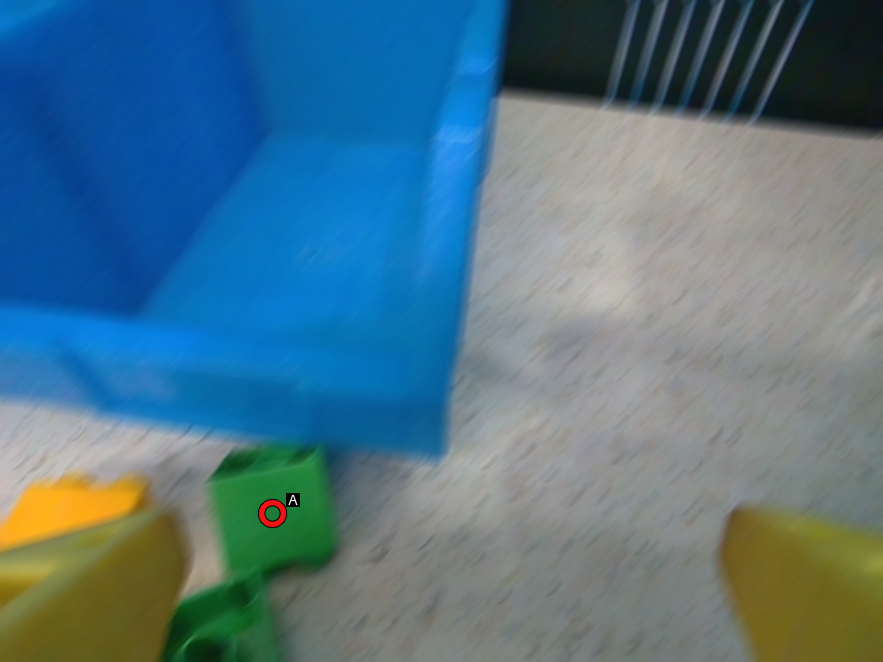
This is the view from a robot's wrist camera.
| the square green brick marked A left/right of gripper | Left |
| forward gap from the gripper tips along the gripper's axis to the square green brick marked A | 46 millimeters |
